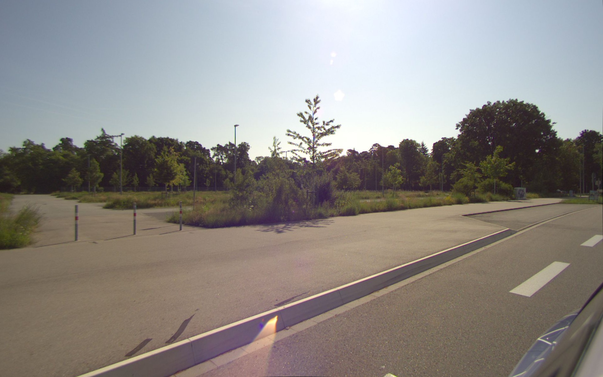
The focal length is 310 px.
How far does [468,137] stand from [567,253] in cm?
7267

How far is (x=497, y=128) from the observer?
64.2 meters

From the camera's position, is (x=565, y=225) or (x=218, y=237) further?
(x=565, y=225)

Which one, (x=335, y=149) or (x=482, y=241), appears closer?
(x=482, y=241)

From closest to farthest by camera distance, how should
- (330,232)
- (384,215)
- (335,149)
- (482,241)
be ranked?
(482,241), (330,232), (384,215), (335,149)

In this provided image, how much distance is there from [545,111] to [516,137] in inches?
530

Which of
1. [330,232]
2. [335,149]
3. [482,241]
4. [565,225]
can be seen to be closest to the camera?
[482,241]

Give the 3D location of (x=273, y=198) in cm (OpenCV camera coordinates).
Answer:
(-100, 56, 1309)

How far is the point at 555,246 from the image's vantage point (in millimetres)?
7873

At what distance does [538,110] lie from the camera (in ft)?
214

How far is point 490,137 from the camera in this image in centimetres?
6808

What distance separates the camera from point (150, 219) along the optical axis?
50.9ft

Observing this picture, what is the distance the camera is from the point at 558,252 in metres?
7.14

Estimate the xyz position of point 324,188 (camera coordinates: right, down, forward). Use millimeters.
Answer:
(1599, 235, 18552)

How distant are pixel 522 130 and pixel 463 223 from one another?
2453 inches

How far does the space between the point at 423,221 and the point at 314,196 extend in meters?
6.24

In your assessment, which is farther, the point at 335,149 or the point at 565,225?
the point at 335,149

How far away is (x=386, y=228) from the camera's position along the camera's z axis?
34.0 ft

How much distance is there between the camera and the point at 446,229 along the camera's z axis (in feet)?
32.9

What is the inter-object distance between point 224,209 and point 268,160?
25610 mm

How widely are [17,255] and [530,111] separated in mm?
77662

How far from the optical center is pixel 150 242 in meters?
8.10

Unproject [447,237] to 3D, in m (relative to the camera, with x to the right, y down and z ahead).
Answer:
(3.90, 1.33, 8.11)
